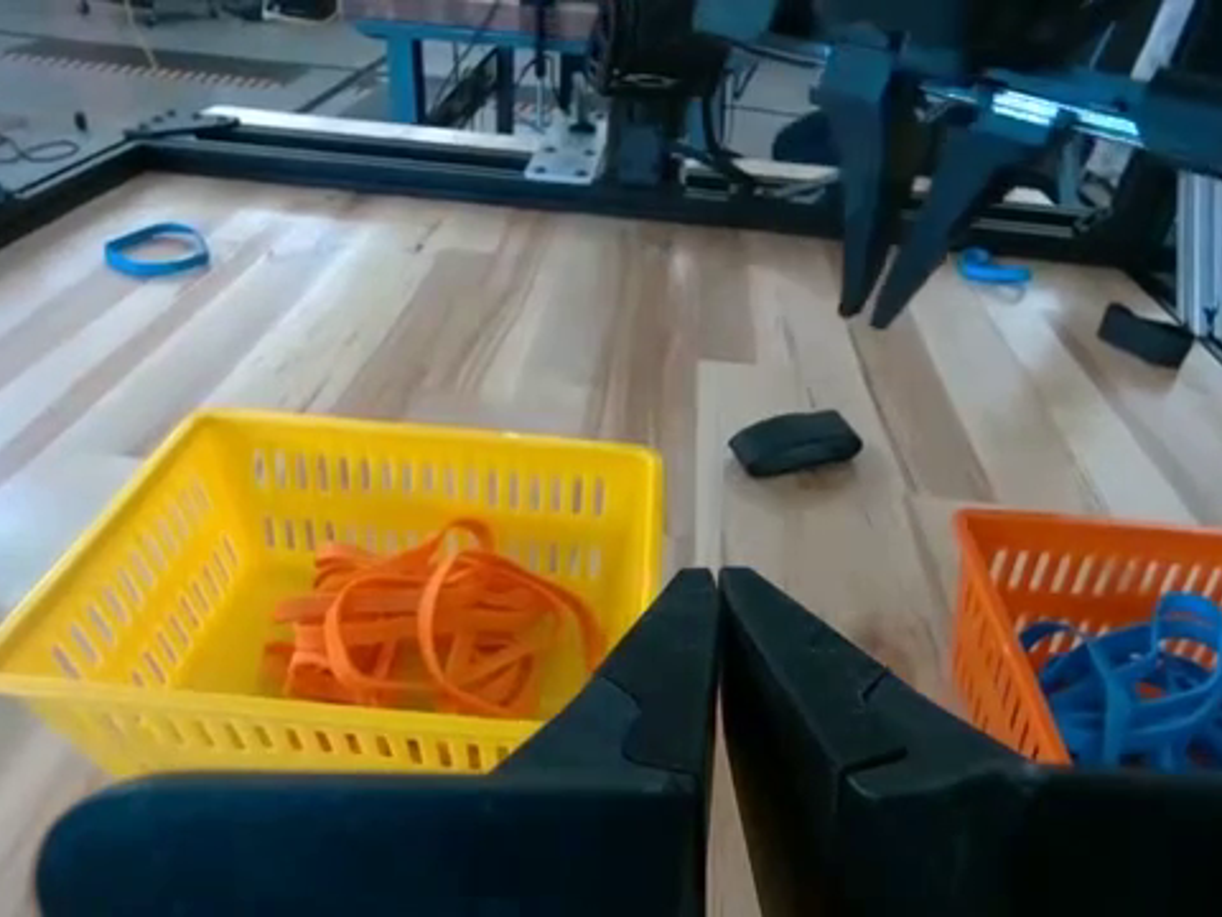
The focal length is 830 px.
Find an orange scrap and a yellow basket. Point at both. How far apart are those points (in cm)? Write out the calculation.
Orange scrap: at (428, 622), depth: about 23.1 cm
Yellow basket: at (123, 648), depth: about 22.0 cm
Gap across the image: about 8.0 cm
Depth gap = 23.1 - 22.0 = 1.1 cm
Straight-line distance = sqrt(gap across the image^2 + depth gap^2) = sqrt(8.0^2 + 1.1^2) = 8.1 cm
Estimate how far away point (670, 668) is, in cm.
7.5
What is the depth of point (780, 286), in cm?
52.5
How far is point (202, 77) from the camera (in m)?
3.960
